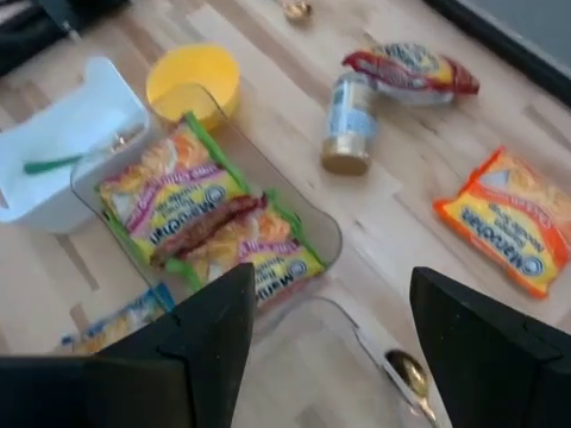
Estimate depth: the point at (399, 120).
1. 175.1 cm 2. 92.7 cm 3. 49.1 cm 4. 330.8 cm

3

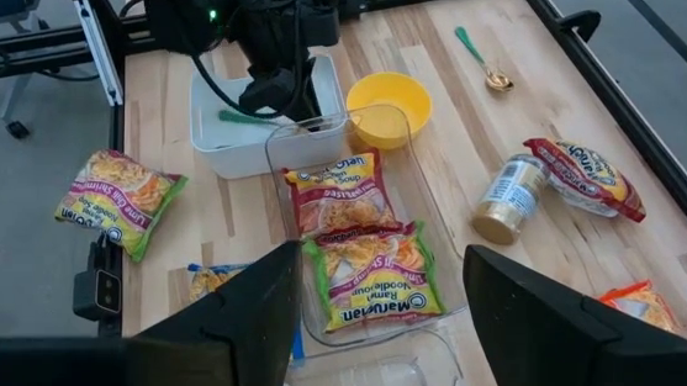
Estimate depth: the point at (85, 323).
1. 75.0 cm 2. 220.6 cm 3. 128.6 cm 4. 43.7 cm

3

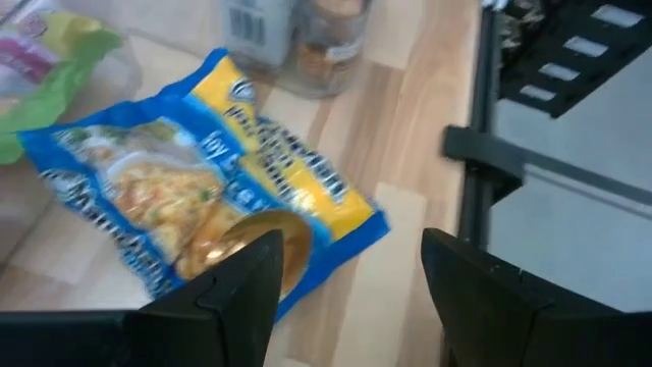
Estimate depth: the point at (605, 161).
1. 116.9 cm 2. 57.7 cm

1

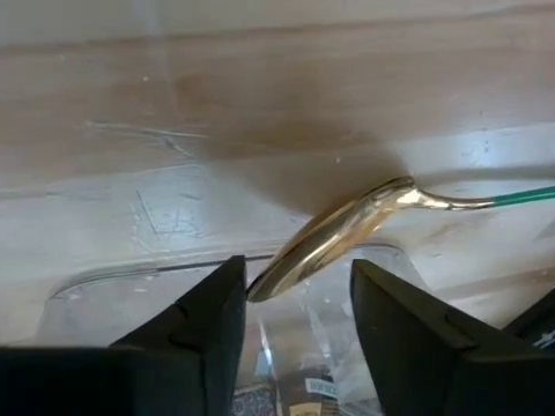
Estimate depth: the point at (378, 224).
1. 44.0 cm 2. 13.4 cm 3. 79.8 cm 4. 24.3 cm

2

